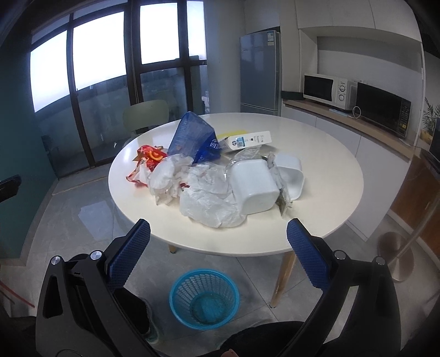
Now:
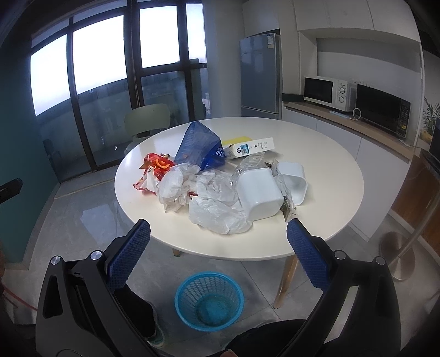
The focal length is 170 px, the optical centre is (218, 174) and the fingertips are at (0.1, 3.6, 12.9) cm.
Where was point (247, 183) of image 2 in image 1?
[240, 174]
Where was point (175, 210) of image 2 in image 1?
[167, 202]
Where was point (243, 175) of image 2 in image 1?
[236, 166]
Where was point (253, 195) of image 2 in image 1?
[246, 187]
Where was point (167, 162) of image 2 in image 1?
[161, 154]
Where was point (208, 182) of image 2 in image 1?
[201, 174]
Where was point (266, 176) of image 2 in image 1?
[261, 168]
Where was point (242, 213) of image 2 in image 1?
[236, 206]
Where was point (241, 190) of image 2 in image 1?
[234, 182]
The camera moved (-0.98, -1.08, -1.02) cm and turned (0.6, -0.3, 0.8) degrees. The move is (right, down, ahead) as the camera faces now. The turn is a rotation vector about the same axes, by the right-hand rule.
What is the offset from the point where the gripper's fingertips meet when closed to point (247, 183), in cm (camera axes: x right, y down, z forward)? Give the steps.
Match in image 1: (240, 174)
Lens distortion: small
With the camera's turn undone = (240, 174) rotated by (-0.6, 0.3, -0.8) degrees = (241, 175)
Parallax in y = 175 - 183 = -8 px, too small to triangulate
Depth ~ 25.6 cm
Right of the camera = (x - centre x) * depth / focal length = (247 - 218) * 25.6 / 170 = 4.4 cm
Down from the camera = (y - centre y) * depth / focal length = (183 - 174) * 25.6 / 170 = 1.4 cm
Offset = (right, down, depth) - fingertips = (4.4, 1.4, 25.6) - (0.1, 3.6, 12.9) = (4.3, -2.2, 12.7) cm
Between the fingers? no
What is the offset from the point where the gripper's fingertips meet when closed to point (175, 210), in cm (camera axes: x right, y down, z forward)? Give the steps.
Match in image 1: (167, 202)
Lens distortion: small
With the camera's turn undone = (167, 202) rotated by (-0.6, 0.3, -0.8) degrees = (168, 204)
Parallax in x = 168 - 175 = -7 px, too small to triangulate
Depth ~ 29.5 cm
Right of the camera ~ -7.8 cm
Down from the camera ~ 6.4 cm
Offset = (right, down, depth) - fingertips = (-7.8, 6.4, 29.5) - (0.1, 3.6, 12.9) = (-7.9, 2.8, 16.6) cm
Between the fingers? no
